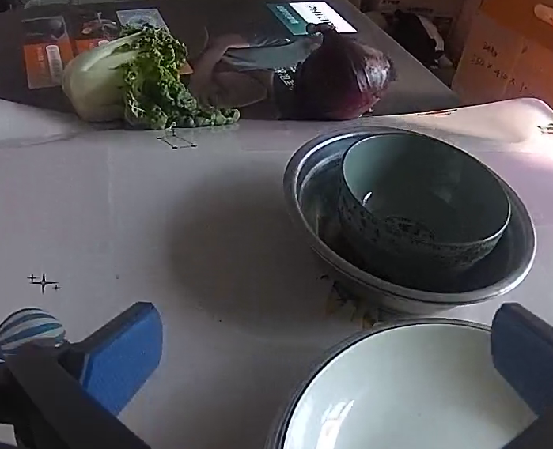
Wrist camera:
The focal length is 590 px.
[request] Please tell me the depth of pixel (198,262) as seen from the camera.
[reply] 37.0 cm
[request] Which one's nearer, the teal bowl seen at (421,200) or pixel (323,107)?
[reply] The teal bowl seen at (421,200)
[request] how much further back is pixel (95,176) compared to pixel (301,412)
[reply] 15.3 cm
[request] Depth to pixel (197,13), please.
[reply] 75.6 cm
